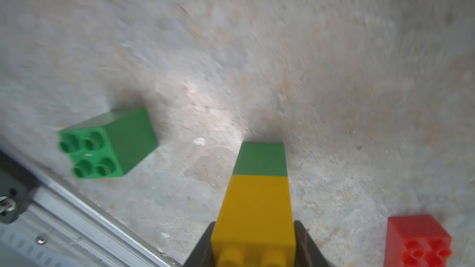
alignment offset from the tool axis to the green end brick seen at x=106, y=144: left by 8.8 cm, up by 2.9 cm
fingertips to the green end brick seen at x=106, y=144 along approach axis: 2.8 cm
